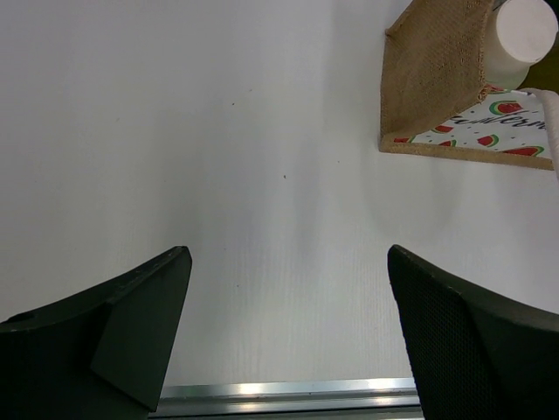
The camera sees point (x=325, y=62) at a depth of 0.372 m.
Looking through the camera, point (x=215, y=75) is about 0.357 m away.
Of point (x=460, y=325) and point (x=303, y=318), the camera is farther from point (x=303, y=318).
From point (x=215, y=75) to point (x=460, y=325) it is 0.341 m.
Point (x=149, y=149) appears at a camera distance of 0.344 m.
